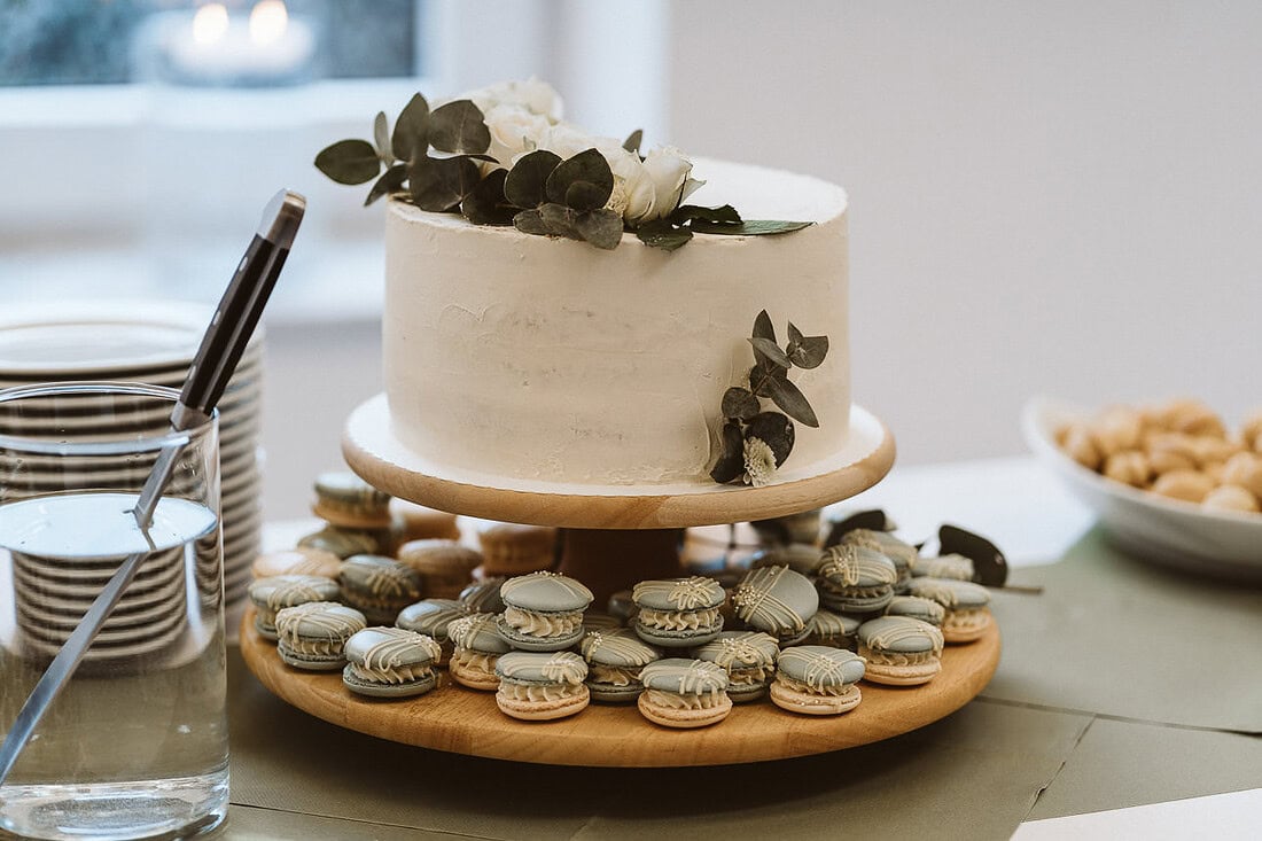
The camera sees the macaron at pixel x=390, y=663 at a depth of 1164 millimetres.
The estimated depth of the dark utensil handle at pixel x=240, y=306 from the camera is 1074 millimetres.
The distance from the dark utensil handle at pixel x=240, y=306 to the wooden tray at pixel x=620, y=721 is 273 millimetres.
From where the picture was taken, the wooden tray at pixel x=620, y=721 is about 1156 millimetres away.
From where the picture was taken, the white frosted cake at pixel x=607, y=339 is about 1180 millimetres away.
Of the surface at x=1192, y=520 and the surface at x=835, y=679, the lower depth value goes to the surface at x=835, y=679.
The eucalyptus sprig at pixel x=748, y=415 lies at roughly 1188 millimetres from the camera.
